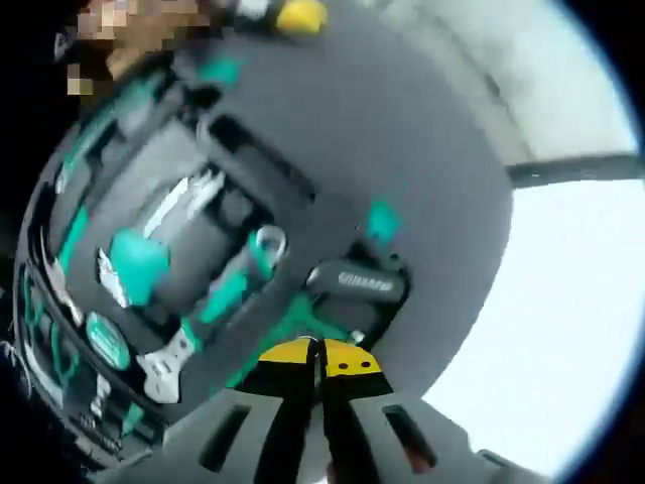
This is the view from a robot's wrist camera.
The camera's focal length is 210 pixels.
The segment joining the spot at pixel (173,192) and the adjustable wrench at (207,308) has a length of 8.5 cm.
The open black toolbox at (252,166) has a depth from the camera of 13.9 cm.
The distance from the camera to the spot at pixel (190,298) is 12.6 cm.
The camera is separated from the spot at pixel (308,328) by 16.0 cm.
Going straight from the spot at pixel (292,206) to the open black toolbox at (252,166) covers 4.1 cm.
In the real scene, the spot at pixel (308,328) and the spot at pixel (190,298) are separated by 9.3 cm, point to point.
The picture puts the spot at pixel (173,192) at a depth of 12.1 cm.
